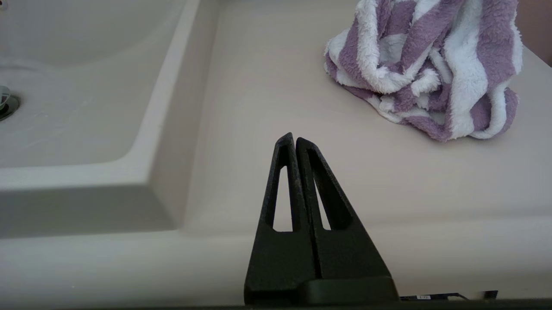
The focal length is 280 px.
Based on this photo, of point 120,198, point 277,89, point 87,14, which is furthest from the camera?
point 87,14

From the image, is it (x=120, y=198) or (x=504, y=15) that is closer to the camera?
(x=120, y=198)

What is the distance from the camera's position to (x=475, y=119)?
0.690ft

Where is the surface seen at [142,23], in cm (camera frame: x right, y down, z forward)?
(-17.2, -16.9, 34.9)

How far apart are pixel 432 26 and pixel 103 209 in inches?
10.10

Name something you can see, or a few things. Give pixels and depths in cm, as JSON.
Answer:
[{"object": "purple-and-white striped towel", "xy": [427, 69], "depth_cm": 21.4}, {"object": "counter", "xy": [267, 86], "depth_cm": 28.5}]

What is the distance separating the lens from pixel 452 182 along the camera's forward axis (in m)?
0.206

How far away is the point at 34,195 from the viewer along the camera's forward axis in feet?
0.484

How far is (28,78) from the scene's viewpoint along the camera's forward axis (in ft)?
1.240

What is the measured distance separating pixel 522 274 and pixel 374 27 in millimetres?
192

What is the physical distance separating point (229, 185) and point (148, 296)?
0.089m

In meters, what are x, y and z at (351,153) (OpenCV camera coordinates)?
(0.061, -0.002, 0.228)

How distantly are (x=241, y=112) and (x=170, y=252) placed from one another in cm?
13.9

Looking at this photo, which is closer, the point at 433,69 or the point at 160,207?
the point at 160,207

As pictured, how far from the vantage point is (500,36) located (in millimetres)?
194

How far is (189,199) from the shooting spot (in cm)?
20.8

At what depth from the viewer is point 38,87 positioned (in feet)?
1.181

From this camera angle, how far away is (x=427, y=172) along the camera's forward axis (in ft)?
0.699
